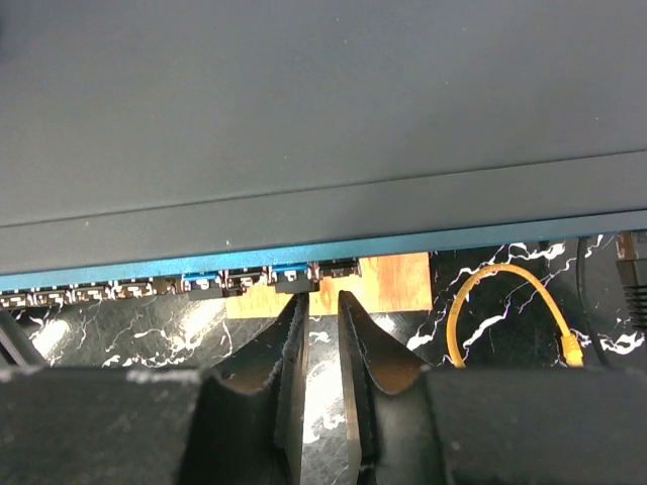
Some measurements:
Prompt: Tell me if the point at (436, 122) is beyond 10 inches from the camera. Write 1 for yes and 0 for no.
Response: 0

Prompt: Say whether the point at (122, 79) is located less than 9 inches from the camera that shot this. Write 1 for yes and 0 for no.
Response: 1

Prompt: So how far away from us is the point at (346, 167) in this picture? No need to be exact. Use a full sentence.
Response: The point at (346, 167) is at a depth of 4 inches.

